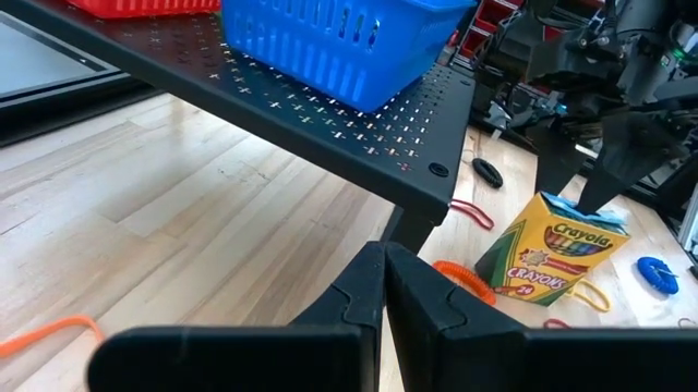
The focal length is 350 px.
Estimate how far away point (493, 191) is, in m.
0.47
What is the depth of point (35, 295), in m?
0.19
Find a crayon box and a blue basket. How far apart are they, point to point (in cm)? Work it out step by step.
Crayon box: pixel (556, 243), depth ≈ 27.7 cm
Blue basket: pixel (354, 47), depth ≈ 15.5 cm
Difference across the image ≈ 19.0 cm
Depth difference = 27.7 - 15.5 = 12.2 cm
Distance = √(difference across the image² + depth difference²) = √(19.0² + 12.2²) = 22.6 cm
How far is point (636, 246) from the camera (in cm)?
47.6
